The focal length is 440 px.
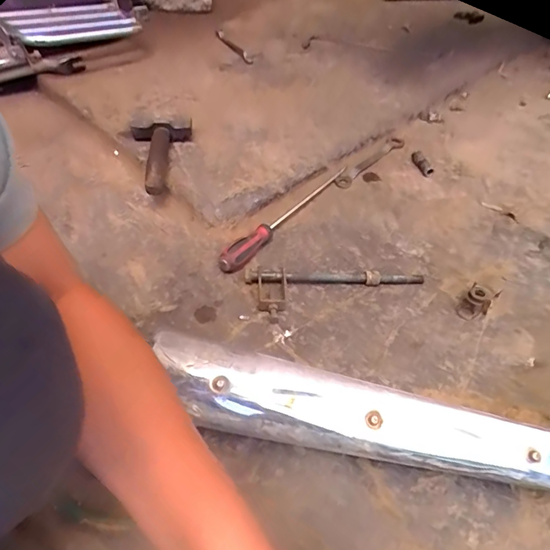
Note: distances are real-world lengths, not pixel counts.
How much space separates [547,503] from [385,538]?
0.197 meters

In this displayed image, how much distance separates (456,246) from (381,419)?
18.44 inches

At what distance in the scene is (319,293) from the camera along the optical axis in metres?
0.722

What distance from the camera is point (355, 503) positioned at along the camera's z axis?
0.500 metres

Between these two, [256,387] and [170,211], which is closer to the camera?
[256,387]

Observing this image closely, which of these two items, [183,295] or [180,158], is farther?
[180,158]

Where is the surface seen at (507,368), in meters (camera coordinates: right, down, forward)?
(0.327, 0.131, 0.625)

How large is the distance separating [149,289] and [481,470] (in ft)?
1.693

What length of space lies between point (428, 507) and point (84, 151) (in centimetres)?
91.2

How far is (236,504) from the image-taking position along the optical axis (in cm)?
27.7

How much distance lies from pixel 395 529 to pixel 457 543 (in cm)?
6.6

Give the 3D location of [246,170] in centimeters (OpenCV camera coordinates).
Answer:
(-5.6, -20.9, 88.9)

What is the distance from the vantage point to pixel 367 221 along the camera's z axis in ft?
2.864

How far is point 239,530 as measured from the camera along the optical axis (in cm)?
26.3

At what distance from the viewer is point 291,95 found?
1105 mm

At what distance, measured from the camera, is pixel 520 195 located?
3.103 feet

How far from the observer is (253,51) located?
1328 mm

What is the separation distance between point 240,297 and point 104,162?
1.544ft

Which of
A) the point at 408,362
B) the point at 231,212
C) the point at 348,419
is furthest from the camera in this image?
the point at 231,212

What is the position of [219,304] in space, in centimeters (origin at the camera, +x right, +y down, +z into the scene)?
(-8.6, 4.6, 68.8)

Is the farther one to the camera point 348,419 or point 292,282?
point 292,282

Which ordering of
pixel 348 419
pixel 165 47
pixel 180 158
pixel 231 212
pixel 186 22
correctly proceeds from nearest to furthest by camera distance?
pixel 348 419, pixel 231 212, pixel 180 158, pixel 165 47, pixel 186 22

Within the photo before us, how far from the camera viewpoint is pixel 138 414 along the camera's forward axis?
0.298m
